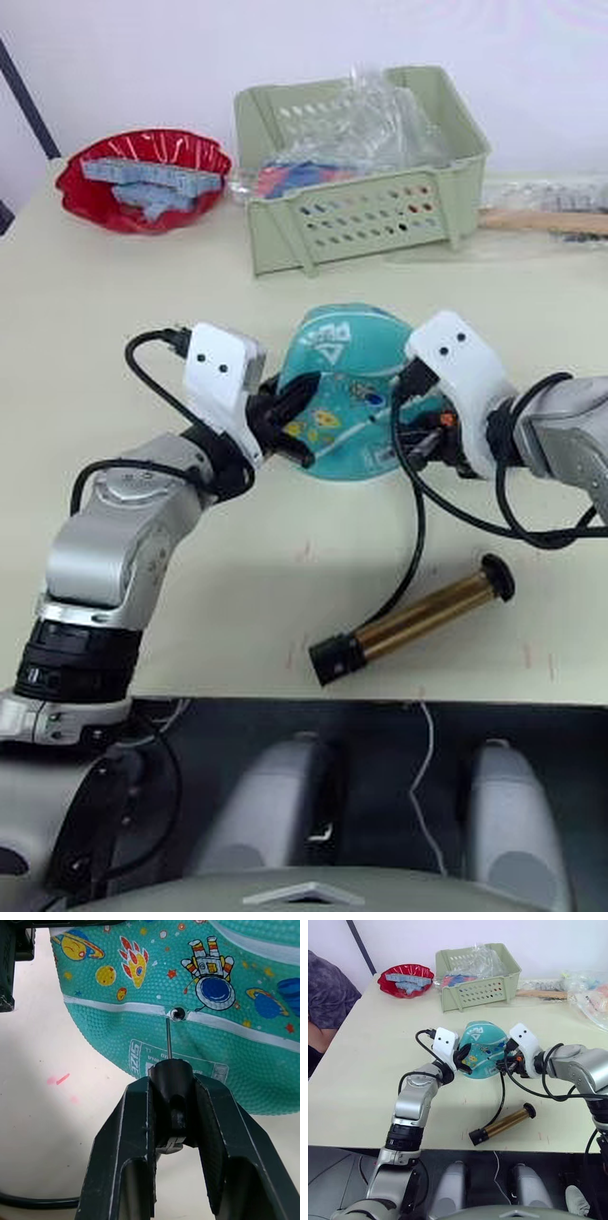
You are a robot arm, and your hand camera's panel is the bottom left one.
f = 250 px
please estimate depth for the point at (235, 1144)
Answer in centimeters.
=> 6.2 centimeters.
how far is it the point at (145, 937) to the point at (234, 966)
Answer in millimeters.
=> 54 millimeters.
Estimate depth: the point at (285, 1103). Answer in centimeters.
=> 10.6 centimeters.
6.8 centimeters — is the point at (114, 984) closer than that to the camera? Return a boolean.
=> False
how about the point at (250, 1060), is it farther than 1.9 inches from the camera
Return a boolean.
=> True
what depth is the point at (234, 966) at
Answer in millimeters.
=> 110 millimeters.
